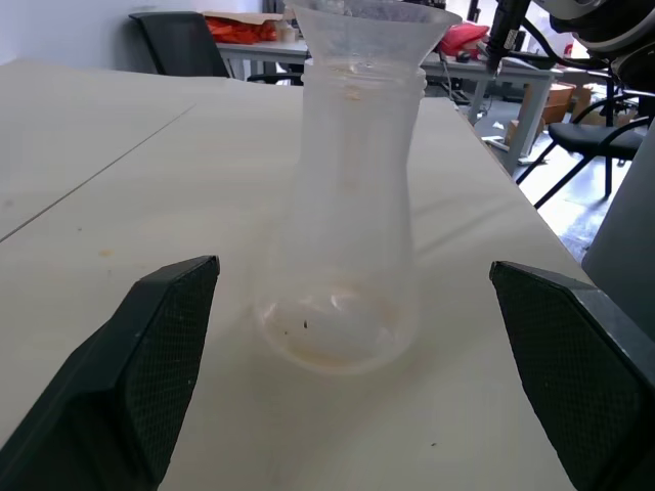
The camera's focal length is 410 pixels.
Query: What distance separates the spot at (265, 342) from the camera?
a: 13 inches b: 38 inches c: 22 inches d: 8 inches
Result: d: 8 inches
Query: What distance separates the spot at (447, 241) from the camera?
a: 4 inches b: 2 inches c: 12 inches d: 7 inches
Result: c: 12 inches
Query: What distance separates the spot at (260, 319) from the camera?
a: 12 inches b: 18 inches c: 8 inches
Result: c: 8 inches
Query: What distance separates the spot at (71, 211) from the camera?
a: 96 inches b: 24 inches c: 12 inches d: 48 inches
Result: c: 12 inches
